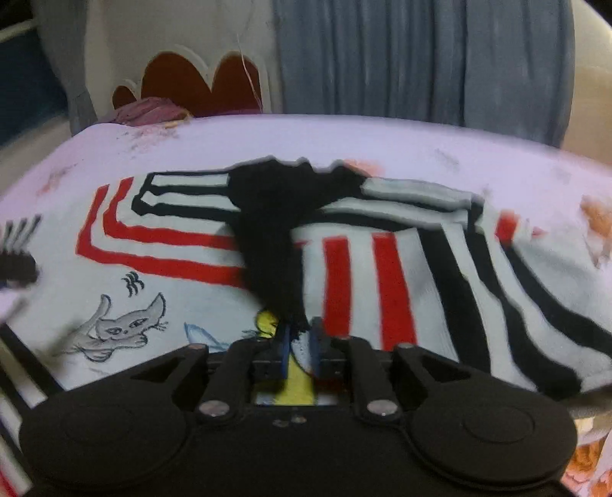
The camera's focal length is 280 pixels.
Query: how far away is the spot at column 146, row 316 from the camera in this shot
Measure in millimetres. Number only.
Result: 178
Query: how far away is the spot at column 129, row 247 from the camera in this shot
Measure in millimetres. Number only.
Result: 238
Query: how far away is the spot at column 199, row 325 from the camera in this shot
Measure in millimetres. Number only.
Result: 171
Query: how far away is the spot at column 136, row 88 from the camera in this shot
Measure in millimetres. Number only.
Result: 1602
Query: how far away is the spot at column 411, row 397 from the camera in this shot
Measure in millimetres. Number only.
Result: 70
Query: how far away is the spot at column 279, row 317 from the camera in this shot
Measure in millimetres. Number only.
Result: 171
